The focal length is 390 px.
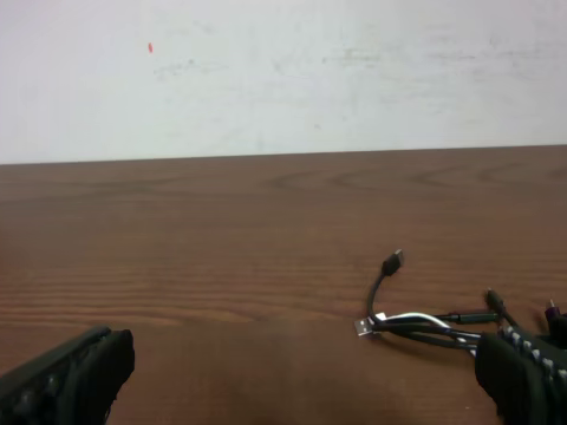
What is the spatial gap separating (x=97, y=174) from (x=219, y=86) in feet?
0.735

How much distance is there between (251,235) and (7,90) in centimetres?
44.5

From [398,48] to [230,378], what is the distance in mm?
471

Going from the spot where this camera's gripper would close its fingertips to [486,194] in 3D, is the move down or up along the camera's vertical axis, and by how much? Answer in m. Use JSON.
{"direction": "up", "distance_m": 0.057}

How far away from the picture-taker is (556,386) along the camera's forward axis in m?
0.064

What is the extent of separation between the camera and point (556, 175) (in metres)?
0.500

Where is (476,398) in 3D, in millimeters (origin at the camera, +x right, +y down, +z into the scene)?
(129, 124, 246)

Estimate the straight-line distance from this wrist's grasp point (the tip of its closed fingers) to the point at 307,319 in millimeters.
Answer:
229

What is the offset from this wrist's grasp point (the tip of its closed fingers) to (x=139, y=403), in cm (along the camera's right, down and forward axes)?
(-10.2, 9.5, 16.9)

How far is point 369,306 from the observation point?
1.042ft

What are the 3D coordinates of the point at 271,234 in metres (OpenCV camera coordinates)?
(-0.013, 0.024, 0.425)

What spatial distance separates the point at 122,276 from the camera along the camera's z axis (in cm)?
38.1

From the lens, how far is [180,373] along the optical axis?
0.282m

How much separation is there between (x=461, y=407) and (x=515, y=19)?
511 mm

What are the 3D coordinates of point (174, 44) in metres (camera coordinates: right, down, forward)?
(-0.150, -0.231, 0.536)

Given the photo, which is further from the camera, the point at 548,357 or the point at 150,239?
the point at 150,239

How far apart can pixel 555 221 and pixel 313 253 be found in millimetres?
277

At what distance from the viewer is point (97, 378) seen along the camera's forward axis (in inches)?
3.15

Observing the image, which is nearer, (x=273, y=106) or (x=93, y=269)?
(x=93, y=269)

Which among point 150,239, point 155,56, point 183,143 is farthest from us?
point 183,143

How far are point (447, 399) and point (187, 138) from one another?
19.65 inches

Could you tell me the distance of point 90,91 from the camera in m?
0.574

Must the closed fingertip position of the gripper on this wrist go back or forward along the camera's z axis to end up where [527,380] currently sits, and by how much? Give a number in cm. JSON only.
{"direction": "back", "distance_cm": 2.5}

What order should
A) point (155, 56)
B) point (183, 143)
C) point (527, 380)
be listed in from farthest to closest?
point (183, 143), point (155, 56), point (527, 380)

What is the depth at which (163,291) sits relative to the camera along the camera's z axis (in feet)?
1.175

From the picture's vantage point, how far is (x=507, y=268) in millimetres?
351

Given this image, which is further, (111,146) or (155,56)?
(111,146)
